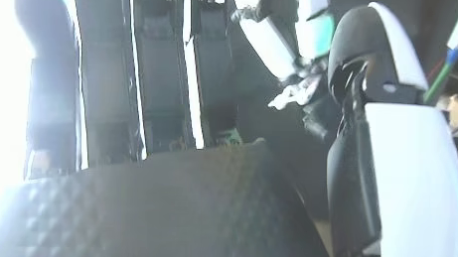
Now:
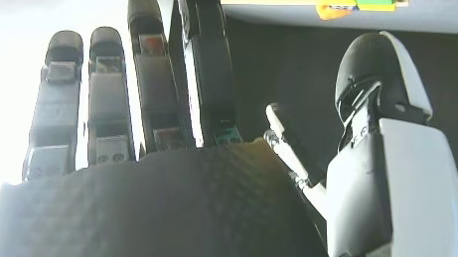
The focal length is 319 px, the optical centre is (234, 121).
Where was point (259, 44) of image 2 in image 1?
out of view
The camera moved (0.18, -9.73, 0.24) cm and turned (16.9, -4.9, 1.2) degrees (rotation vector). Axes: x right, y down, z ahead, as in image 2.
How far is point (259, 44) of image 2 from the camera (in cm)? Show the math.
Same point in image 1: out of view, so can't triangulate
Depth ≈ 91.3 cm
